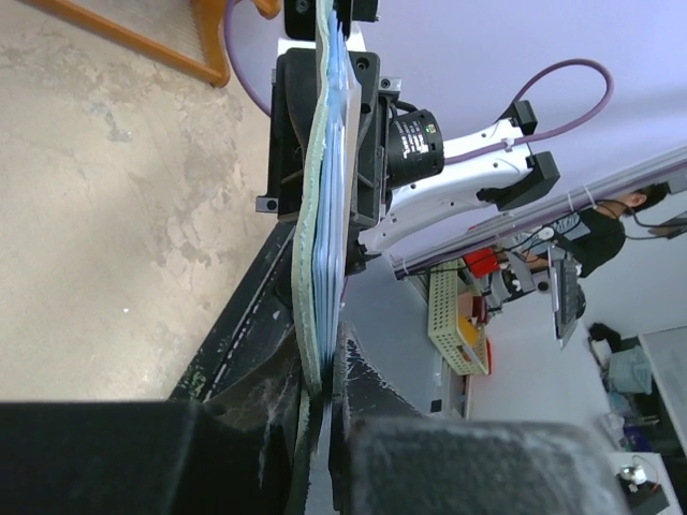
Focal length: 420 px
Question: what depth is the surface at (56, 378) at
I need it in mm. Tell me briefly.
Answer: The camera is separated from the surface at (56, 378) by 379 mm.

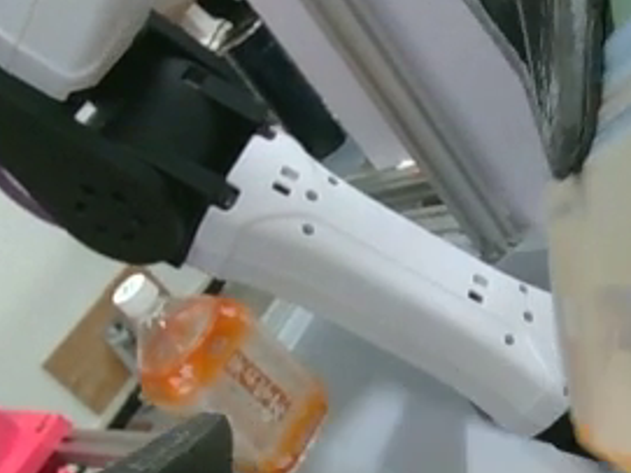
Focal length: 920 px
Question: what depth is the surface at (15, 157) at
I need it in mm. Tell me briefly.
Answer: The camera is separated from the surface at (15, 157) by 414 mm.

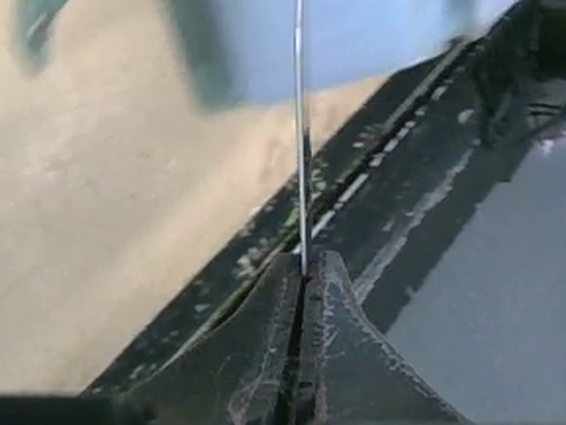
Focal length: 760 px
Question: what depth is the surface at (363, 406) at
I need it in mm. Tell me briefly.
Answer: The camera is separated from the surface at (363, 406) by 82 mm.

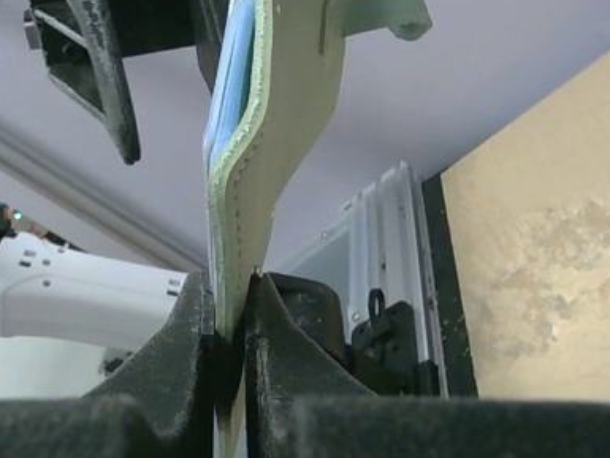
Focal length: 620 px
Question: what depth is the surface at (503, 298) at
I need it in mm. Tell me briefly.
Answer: The camera is separated from the surface at (503, 298) by 507 mm.

